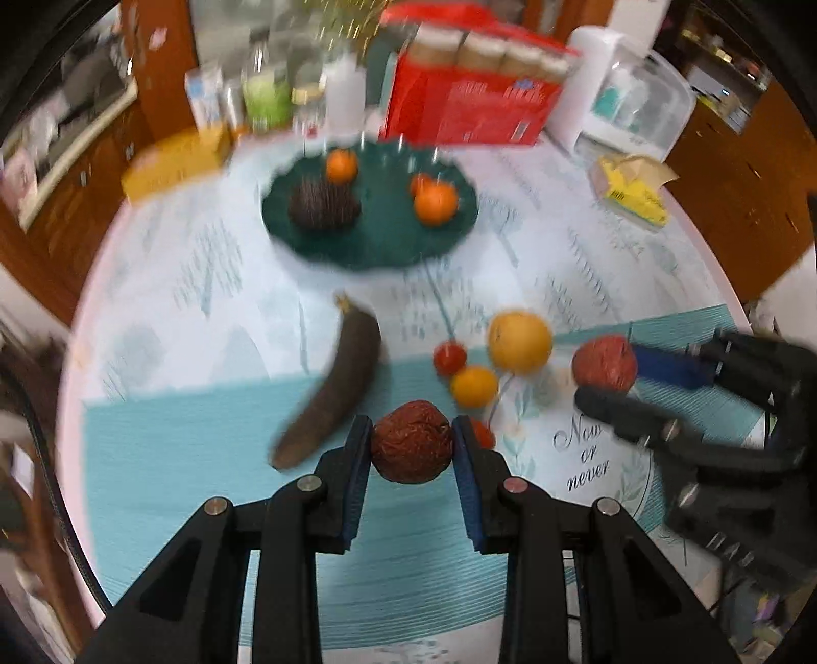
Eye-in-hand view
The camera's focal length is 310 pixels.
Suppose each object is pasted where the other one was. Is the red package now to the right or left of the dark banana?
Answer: left
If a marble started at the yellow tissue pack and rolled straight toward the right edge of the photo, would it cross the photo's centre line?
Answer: no
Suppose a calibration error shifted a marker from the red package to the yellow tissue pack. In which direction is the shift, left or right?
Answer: right
